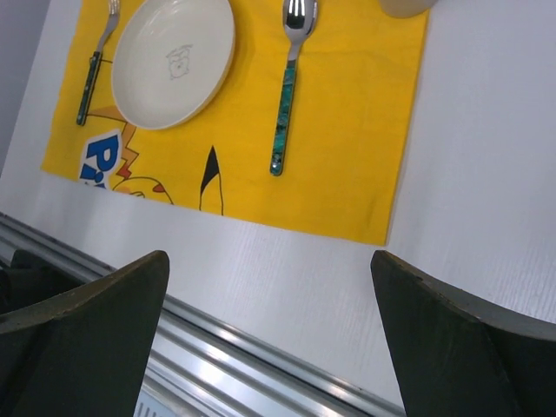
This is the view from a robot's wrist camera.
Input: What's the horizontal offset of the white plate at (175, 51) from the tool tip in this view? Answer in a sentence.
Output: The side offset from the fingertips to the white plate works out to 13.2 cm left.
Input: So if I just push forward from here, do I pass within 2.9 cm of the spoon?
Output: No
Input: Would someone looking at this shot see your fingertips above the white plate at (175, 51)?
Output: No.
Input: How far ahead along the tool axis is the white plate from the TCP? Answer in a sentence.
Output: Ignoring sideways offset, the white plate is ahead of the fingertips along the gripper's axis by 37.1 cm.
